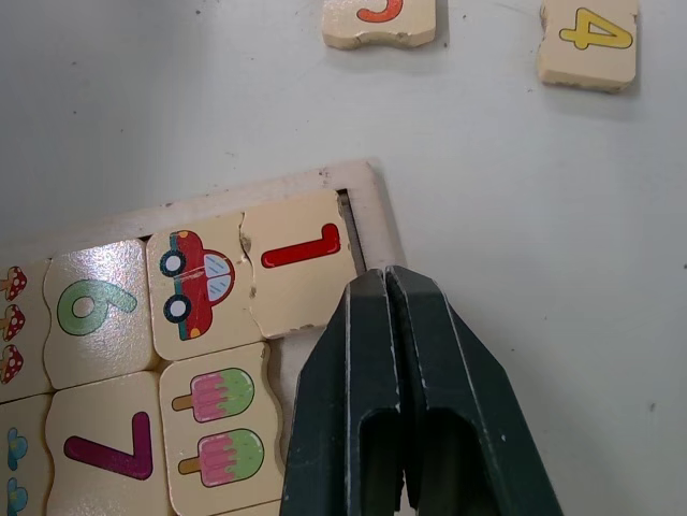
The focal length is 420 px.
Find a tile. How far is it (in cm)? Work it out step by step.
Location: (97, 287)
Edge pixels: (87, 249), (103, 378)
Apparent span = sqrt((103 - 87)**2 + (378 - 249)**2) = 130 px
Real span ~ 3.5 cm
Distance from the camera = focal length * real span / apparent span = 420 * 3.5 / 130 = 11.3 cm
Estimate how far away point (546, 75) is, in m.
0.126
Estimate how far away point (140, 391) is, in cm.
10.4
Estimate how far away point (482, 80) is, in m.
0.129
